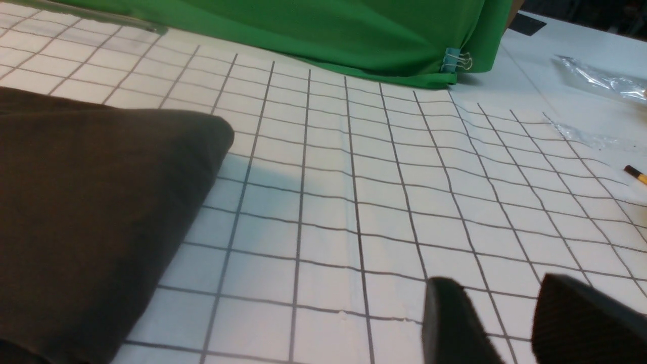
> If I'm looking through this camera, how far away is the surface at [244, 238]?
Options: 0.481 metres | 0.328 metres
0.328 metres
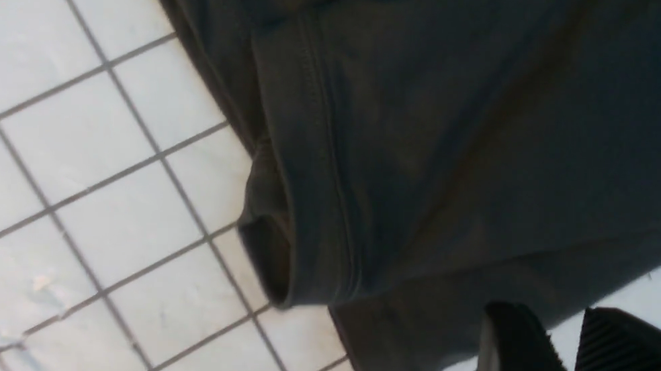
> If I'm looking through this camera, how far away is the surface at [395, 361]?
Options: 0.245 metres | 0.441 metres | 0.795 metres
0.245 metres
